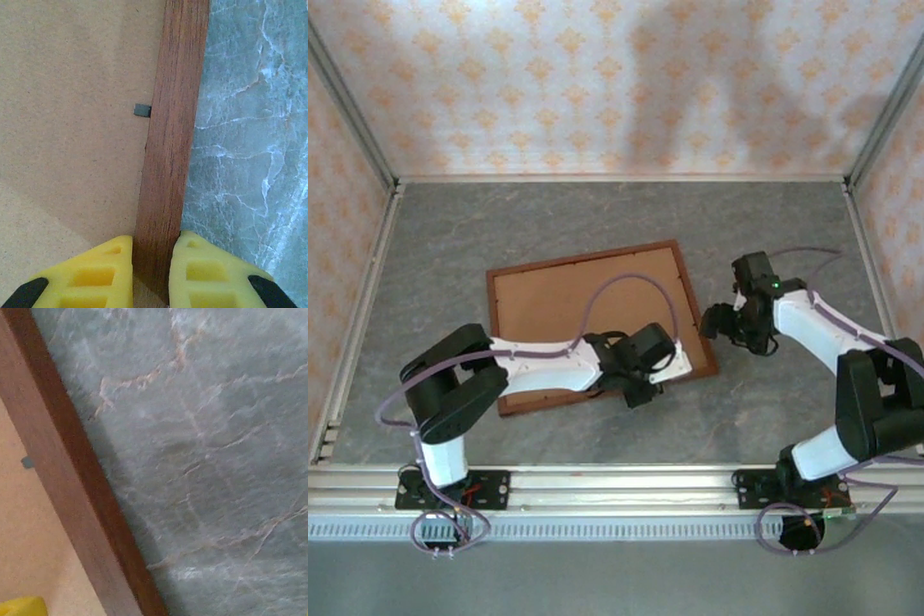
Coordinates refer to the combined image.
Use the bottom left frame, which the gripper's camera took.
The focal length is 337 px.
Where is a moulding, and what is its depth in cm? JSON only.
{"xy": [61, 472], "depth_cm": 11.5}
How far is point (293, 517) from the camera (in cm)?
11.4
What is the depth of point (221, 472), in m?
0.12
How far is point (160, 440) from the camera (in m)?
0.12
